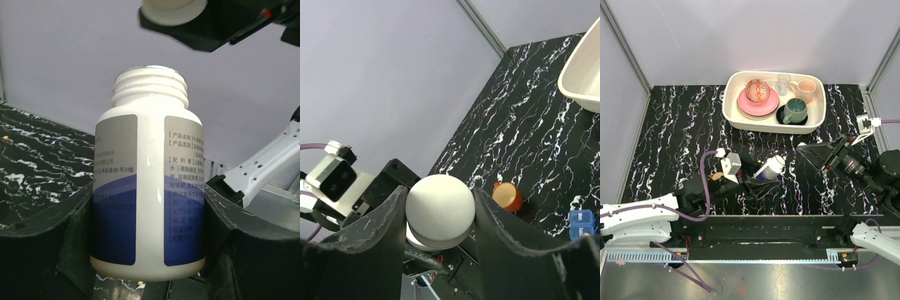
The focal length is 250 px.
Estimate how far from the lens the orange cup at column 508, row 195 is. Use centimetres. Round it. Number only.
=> 56
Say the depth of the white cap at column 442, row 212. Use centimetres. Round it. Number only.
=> 13
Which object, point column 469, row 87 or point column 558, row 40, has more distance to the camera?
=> point column 469, row 87
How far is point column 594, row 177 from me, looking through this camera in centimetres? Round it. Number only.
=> 50
